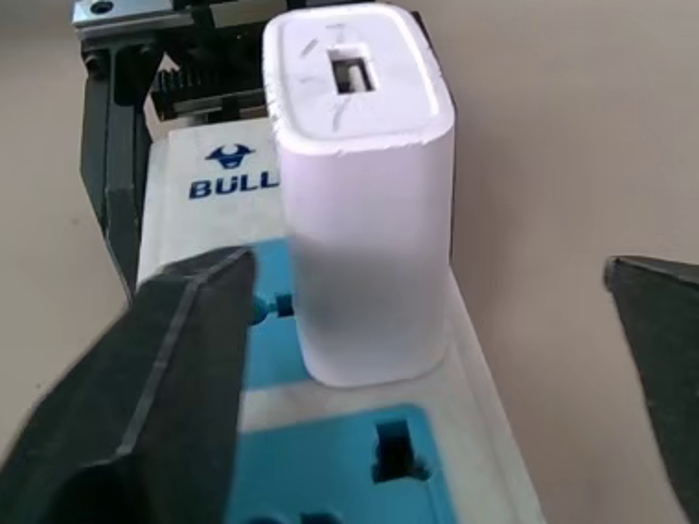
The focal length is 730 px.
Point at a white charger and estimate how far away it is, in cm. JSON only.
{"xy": [357, 96], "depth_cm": 11.5}
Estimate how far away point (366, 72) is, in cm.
12.2
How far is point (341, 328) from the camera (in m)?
0.120
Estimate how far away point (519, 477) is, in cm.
11.4
